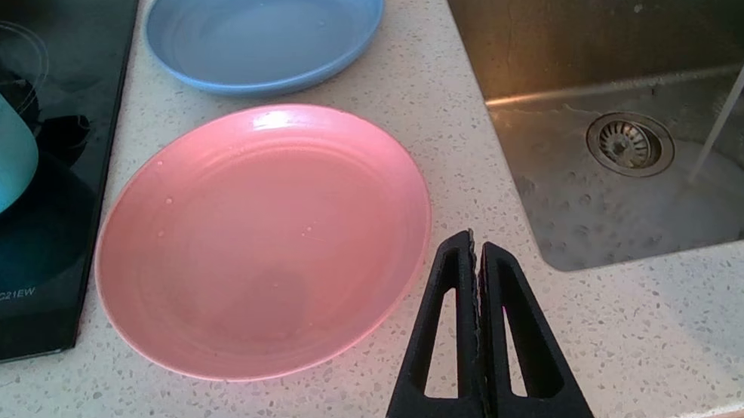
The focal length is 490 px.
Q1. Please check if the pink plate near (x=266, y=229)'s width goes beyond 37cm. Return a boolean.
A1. false

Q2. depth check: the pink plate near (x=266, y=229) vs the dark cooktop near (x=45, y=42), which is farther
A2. The dark cooktop is deeper.

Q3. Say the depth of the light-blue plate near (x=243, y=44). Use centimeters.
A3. Roughly 42.4cm from the viewpoint.

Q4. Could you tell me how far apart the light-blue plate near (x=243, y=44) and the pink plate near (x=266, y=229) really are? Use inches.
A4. Around 8.1in.

